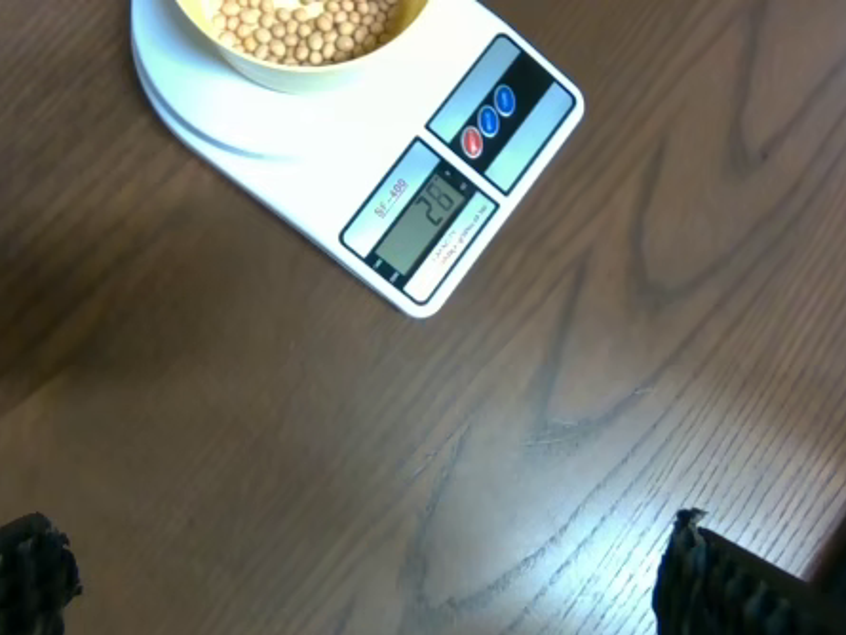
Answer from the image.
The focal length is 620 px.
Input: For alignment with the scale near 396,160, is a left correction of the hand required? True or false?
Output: false
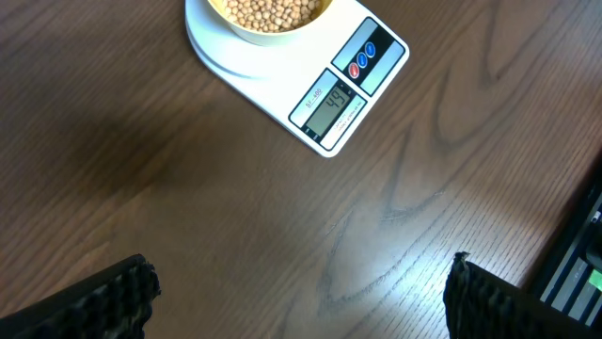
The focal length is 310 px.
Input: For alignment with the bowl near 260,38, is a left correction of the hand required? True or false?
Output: true
